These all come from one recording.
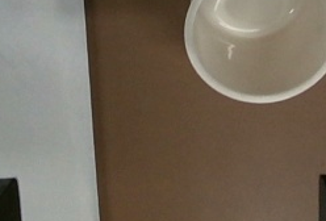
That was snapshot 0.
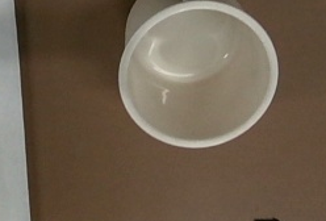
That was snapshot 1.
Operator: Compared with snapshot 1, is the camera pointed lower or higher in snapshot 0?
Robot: Lower.
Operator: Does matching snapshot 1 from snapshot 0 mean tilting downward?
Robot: No.
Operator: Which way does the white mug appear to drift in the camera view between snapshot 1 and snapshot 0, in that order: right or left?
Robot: Right.
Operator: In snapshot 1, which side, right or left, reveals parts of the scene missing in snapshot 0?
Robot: Right.
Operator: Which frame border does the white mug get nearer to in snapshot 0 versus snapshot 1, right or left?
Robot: Right.
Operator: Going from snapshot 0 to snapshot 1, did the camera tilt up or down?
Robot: Up.
